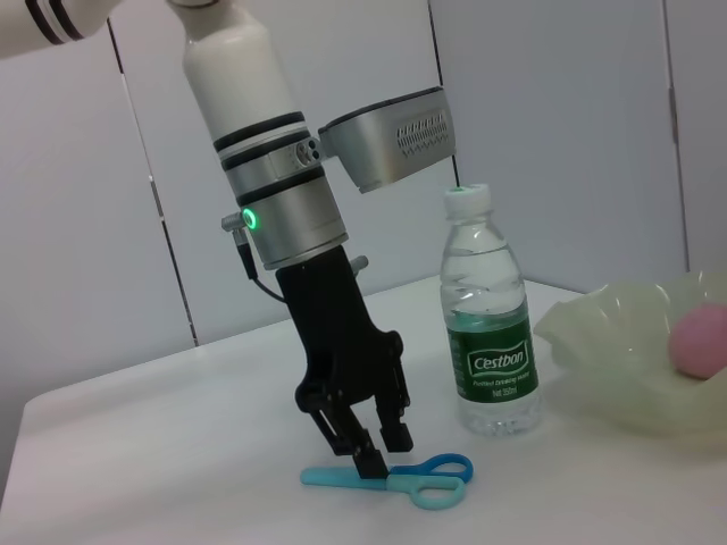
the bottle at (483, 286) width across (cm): 5.8
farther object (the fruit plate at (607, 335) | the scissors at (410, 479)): fruit plate
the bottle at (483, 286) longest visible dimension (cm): 17.8
